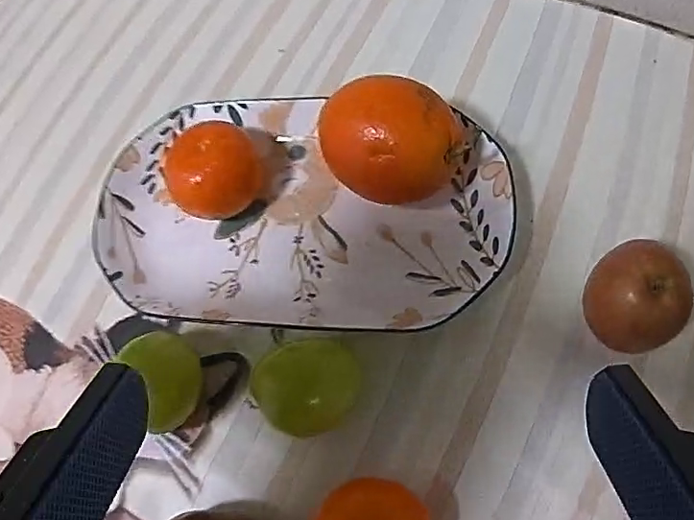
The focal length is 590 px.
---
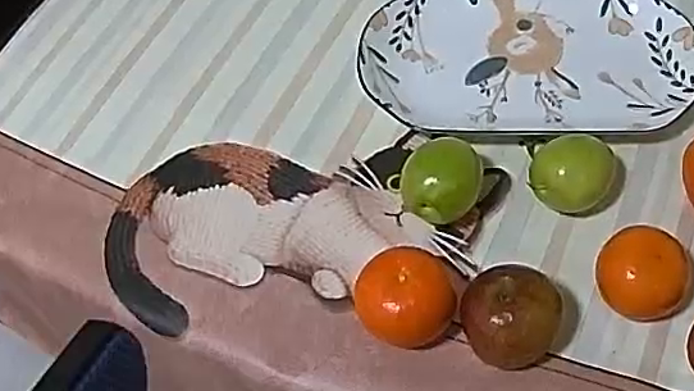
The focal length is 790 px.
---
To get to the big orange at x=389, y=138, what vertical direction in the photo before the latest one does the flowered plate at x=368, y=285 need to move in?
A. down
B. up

B

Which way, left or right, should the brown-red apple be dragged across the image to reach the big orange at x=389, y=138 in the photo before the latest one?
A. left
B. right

A

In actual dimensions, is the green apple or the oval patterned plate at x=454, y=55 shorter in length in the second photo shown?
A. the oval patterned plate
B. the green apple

B

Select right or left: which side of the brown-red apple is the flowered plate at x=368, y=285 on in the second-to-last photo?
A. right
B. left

B

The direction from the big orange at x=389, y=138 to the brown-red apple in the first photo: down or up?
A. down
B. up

A

